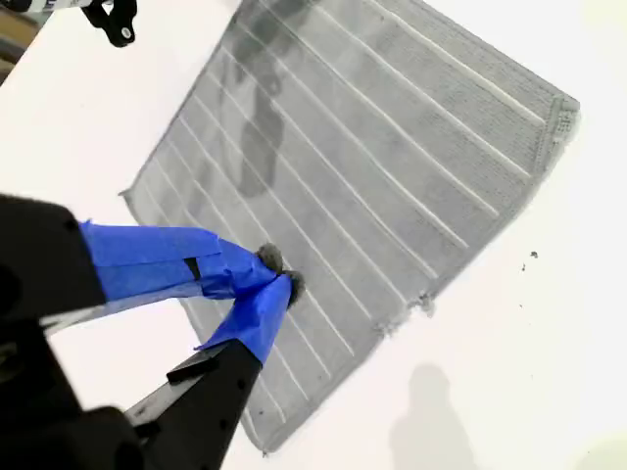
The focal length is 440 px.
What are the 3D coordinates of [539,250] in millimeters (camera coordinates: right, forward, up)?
(99, 197, -7)

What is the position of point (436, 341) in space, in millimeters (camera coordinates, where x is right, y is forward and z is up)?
(58, 217, -52)

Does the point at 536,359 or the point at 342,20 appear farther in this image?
the point at 342,20

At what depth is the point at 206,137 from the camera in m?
0.335

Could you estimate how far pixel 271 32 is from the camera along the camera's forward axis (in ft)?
1.020

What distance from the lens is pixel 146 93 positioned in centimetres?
38.9

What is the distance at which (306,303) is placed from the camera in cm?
26.1

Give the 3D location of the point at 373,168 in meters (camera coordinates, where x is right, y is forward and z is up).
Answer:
(0.032, 0.249, 0.037)

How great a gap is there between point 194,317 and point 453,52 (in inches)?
9.09

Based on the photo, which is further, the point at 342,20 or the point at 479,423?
the point at 342,20

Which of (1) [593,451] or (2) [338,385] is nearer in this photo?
(1) [593,451]

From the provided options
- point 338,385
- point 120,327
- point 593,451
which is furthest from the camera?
point 120,327

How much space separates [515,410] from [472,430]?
0.022 meters

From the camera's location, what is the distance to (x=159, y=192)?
359 millimetres

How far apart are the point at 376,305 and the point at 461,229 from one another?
5.9 cm

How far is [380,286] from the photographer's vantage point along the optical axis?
0.775 feet

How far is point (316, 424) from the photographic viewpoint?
249 millimetres

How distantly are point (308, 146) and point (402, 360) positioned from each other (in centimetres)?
13.9

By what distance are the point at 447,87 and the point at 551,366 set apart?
0.143m

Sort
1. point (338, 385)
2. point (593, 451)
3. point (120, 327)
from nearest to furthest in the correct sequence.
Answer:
point (593, 451), point (338, 385), point (120, 327)

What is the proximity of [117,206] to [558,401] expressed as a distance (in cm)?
35.7

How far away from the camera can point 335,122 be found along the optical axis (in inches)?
10.57

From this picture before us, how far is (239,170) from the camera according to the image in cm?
30.8
